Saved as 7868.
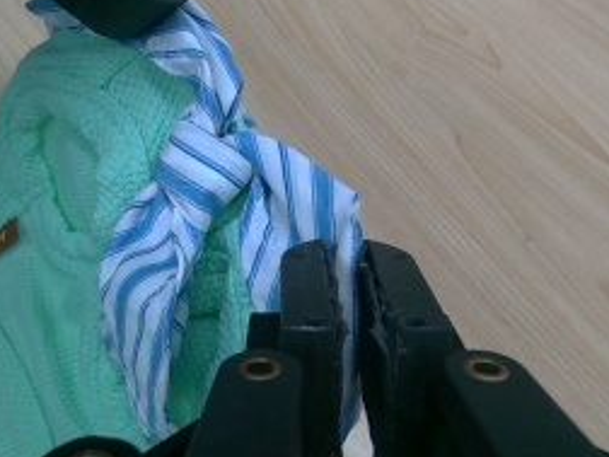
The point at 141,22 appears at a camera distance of 4.3 inches.
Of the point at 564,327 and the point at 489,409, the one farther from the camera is the point at 564,327.
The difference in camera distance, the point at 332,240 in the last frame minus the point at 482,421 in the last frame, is 1.3 inches.
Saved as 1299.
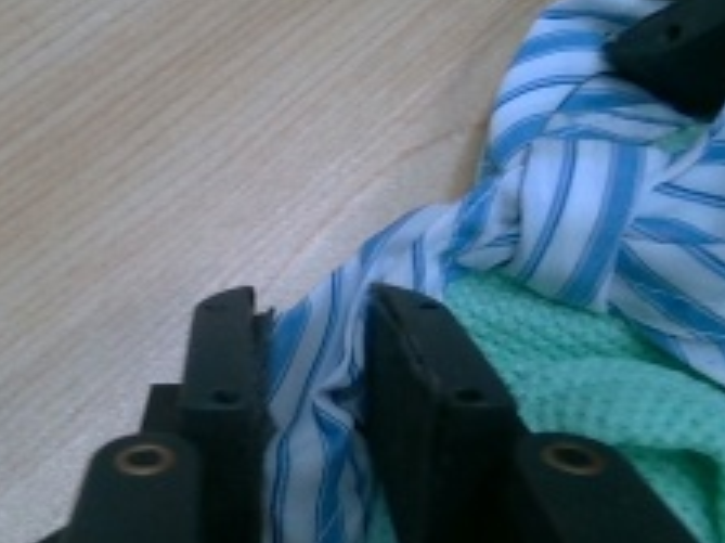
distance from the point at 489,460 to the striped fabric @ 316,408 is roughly 1.0 inches
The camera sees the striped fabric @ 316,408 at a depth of 3.5 inches.
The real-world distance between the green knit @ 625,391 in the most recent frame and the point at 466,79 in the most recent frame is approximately 2.8 inches.
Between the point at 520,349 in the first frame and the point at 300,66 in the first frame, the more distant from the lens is the point at 300,66 in the first frame.
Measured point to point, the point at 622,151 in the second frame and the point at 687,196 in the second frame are 0.4 inches apart.
